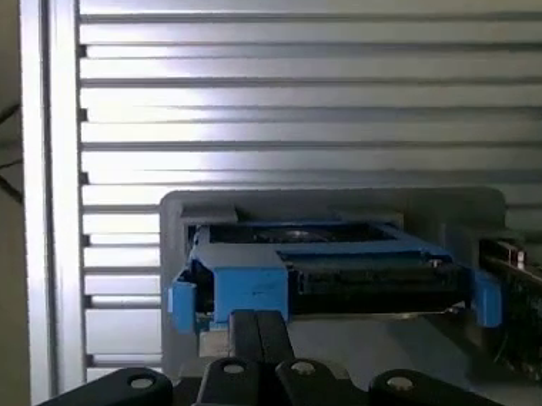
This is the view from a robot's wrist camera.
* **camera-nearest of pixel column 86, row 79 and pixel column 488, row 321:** pixel column 488, row 321
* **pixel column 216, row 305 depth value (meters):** 0.20
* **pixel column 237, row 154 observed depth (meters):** 0.35
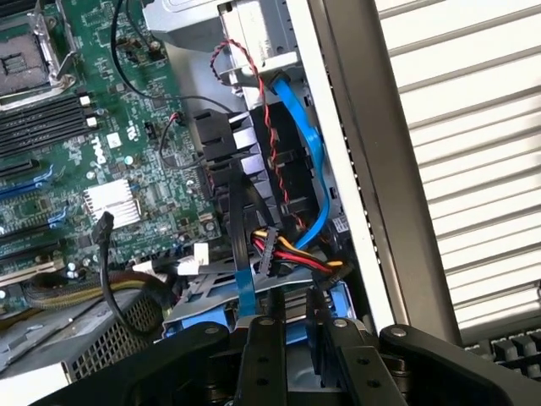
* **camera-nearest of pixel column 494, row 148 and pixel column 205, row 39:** pixel column 205, row 39
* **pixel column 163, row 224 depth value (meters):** 0.34
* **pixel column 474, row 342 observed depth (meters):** 0.35
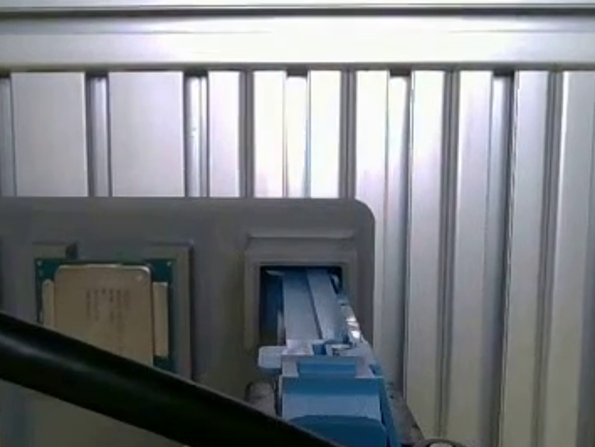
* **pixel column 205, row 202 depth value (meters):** 0.26
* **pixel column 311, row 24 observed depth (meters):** 0.26
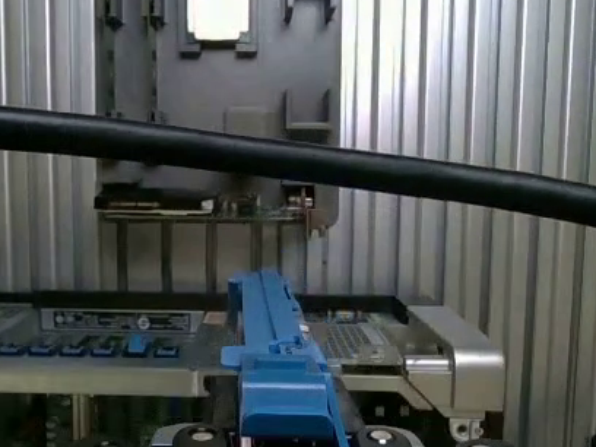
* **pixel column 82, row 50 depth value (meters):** 0.48
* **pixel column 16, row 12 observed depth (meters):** 0.47
